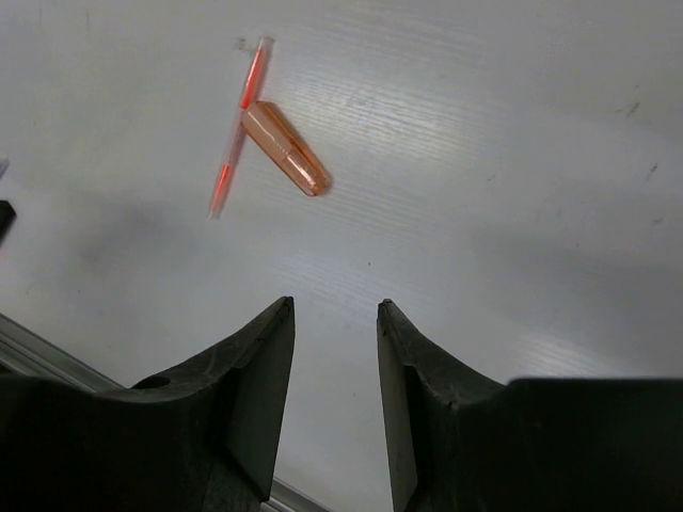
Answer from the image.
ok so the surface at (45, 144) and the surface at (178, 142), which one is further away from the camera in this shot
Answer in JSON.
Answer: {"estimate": "surface at (45, 144)"}
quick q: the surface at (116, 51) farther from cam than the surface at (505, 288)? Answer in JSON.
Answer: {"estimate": true}
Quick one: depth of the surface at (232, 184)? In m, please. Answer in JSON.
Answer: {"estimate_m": 0.352}
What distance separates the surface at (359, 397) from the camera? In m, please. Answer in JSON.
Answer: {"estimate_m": 0.355}
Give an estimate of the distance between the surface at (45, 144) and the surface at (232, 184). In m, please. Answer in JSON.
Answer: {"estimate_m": 0.244}
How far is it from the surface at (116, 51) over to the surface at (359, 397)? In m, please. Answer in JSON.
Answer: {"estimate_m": 0.370}
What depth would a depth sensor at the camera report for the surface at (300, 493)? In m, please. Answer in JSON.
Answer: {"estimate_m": 0.415}
